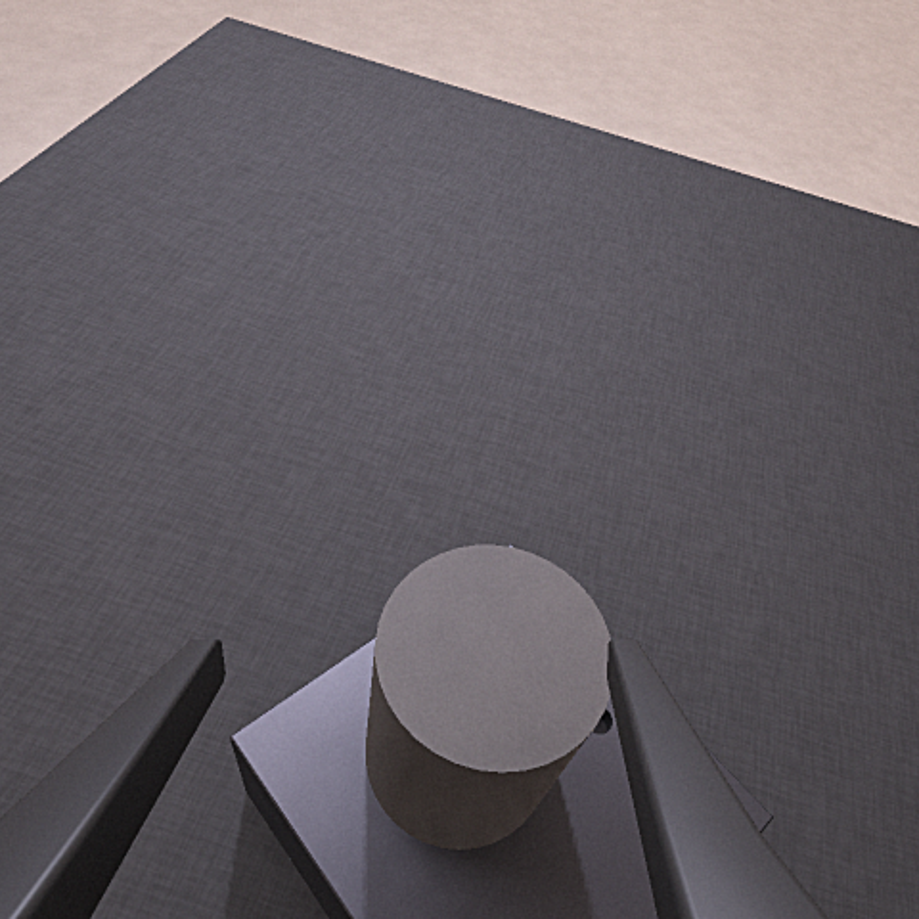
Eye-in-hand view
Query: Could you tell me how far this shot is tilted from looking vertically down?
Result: 39 degrees
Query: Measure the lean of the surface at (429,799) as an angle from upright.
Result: 0 degrees
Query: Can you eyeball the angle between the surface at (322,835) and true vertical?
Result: 90 degrees
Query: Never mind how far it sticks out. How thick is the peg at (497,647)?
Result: 50 millimeters
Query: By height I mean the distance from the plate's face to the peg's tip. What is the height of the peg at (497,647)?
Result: 63 millimeters
